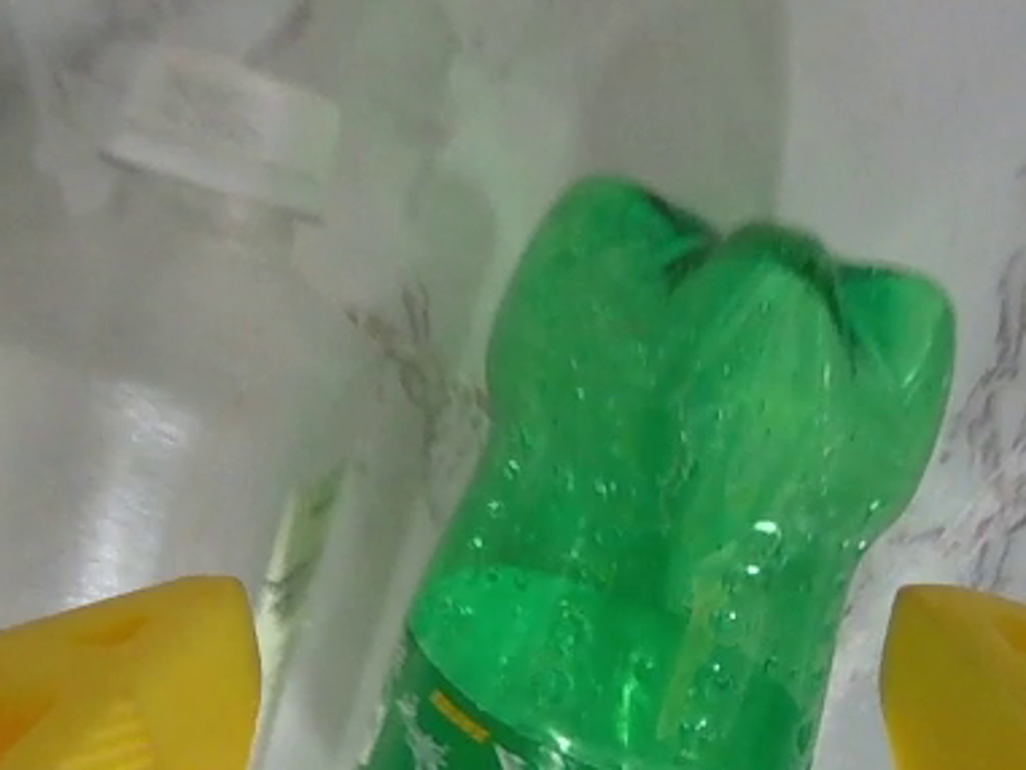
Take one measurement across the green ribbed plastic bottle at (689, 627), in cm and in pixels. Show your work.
True size ≈ 5.4 cm
Edges: (438, 550), (827, 670)
Size in the image = √((827 − 438)² + (670 − 550)²) = 407 px
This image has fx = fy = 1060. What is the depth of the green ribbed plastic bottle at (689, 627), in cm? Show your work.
Depth = focal length × true size / size in the image = 1060 × 5.4 / 407 = 14.1 cm
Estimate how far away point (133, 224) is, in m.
0.151
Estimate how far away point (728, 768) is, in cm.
12.7
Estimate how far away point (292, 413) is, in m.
0.170
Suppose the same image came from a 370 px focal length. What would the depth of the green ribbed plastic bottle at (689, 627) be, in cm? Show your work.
Depth = focal length × true size / size in the image = 370 × 5.4 / 407 = 4.9 cm
